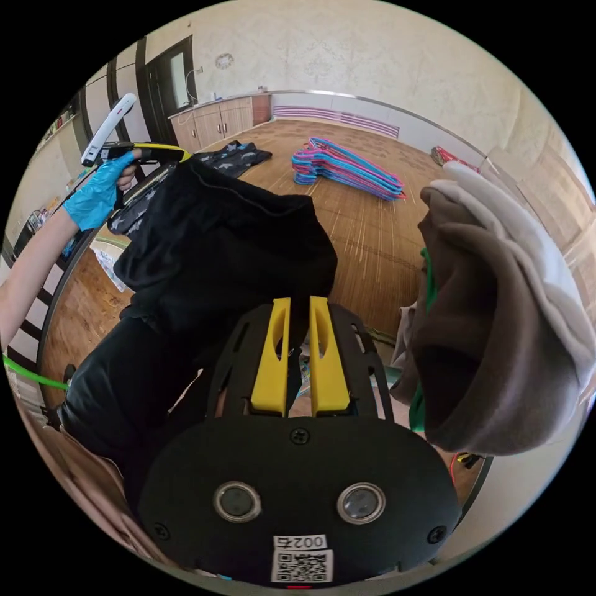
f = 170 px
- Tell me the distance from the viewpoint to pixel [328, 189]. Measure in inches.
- approx. 17.5 in
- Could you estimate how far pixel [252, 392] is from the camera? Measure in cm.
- approx. 6.1 cm
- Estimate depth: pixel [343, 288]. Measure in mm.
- approx. 289 mm
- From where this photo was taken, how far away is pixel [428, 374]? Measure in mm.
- approx. 86 mm
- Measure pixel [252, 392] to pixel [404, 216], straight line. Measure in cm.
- approx. 55.1 cm
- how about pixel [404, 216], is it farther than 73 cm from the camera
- no
